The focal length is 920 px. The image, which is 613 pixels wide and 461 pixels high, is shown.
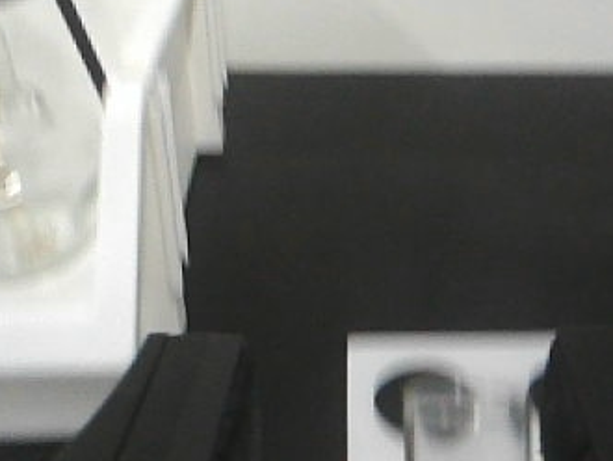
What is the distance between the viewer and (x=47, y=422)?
325 millimetres

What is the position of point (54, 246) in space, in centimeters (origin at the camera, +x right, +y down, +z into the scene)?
(-10.1, 0.6, 38.5)

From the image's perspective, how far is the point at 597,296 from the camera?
0.374m

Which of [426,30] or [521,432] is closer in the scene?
[521,432]

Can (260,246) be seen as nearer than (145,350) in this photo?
No

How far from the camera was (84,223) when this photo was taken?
1.278ft

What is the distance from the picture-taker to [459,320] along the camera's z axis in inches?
14.37

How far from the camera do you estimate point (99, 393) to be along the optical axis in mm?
313

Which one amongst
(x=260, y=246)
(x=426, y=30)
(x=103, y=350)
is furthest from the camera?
(x=426, y=30)

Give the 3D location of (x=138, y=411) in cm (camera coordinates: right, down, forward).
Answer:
(-1.7, 1.8, 9.9)

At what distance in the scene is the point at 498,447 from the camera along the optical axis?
19.5 cm

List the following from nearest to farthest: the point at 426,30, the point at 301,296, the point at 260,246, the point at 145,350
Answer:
the point at 145,350
the point at 301,296
the point at 260,246
the point at 426,30

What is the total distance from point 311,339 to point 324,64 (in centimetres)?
23.2

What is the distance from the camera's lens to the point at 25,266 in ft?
1.256

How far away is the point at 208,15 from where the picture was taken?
0.435m

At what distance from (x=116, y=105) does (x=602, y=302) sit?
21.0 centimetres

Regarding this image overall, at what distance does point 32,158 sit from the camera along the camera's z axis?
37.1cm

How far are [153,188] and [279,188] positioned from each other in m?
0.142

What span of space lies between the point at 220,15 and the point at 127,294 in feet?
0.920

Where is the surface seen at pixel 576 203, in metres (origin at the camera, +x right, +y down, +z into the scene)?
(0.128, -0.012, 0.427)

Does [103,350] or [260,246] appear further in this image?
[260,246]
